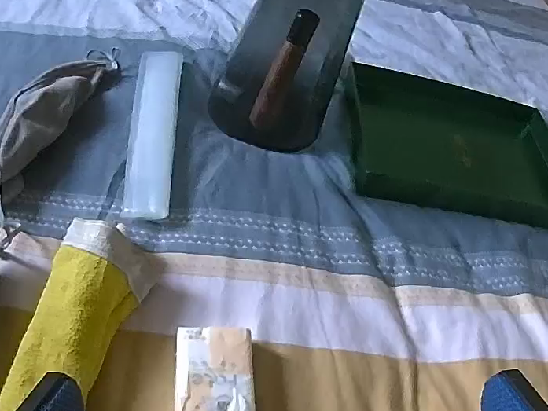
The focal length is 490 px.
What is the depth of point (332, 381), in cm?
38.1
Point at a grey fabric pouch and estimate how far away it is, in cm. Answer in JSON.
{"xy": [35, 126], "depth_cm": 44.1}
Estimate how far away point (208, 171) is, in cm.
48.7
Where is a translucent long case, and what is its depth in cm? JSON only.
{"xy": [153, 126], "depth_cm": 49.9}
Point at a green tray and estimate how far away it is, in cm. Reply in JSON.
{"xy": [465, 151], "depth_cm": 61.0}
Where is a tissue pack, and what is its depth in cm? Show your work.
Location: (215, 378)
Endpoints: (174, 381), (254, 381)
Span in the image = 254 - 174 = 80 px
Actual span ~ 5.7 cm
Distance from the camera = focal length * actual span / span in the image = 490 * 5.7 / 80 = 34.9 cm
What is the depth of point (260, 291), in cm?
41.5
